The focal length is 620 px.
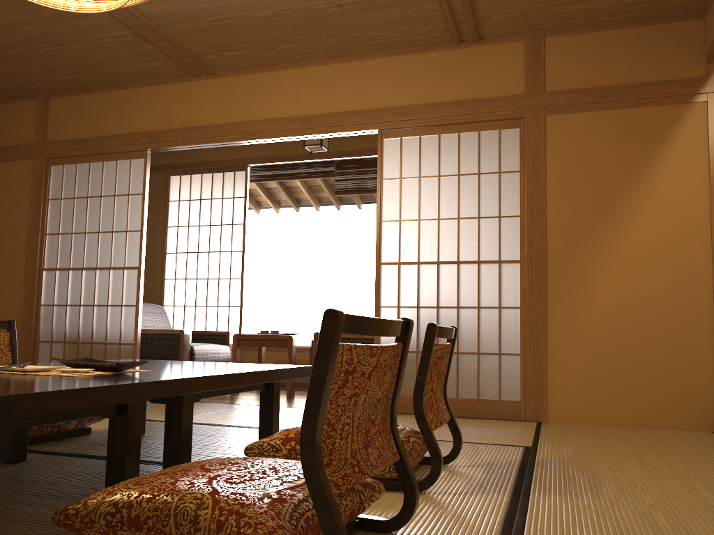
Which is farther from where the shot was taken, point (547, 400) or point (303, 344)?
point (303, 344)

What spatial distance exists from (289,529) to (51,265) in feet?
27.9

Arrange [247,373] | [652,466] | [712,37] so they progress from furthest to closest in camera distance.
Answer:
[712,37] > [652,466] > [247,373]

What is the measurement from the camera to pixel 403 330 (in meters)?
1.56

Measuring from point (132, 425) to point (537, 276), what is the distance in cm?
276

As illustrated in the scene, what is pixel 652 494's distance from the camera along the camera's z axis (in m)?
2.02

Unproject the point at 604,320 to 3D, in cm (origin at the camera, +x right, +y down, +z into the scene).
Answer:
(150, 24, 374)

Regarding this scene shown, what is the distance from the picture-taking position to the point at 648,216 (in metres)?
3.72

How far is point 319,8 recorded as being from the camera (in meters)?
3.79

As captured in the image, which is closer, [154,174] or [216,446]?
[216,446]

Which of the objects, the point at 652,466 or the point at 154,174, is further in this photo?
the point at 154,174

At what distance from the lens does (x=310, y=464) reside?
45.9 inches

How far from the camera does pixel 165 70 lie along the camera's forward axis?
473 centimetres

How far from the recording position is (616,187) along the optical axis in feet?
12.4

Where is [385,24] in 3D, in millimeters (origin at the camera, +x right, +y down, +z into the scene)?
(181, -1643, 3966)

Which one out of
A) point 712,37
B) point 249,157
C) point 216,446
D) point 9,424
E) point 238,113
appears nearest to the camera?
point 9,424

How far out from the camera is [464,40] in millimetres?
4152

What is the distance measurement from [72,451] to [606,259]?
307 centimetres

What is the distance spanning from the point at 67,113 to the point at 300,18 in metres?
2.41

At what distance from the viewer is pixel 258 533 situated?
1.19 m

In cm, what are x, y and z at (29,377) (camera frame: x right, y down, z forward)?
(-95, 28, 180)

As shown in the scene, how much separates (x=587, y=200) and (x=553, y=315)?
74 cm

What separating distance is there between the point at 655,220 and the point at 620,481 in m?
2.03
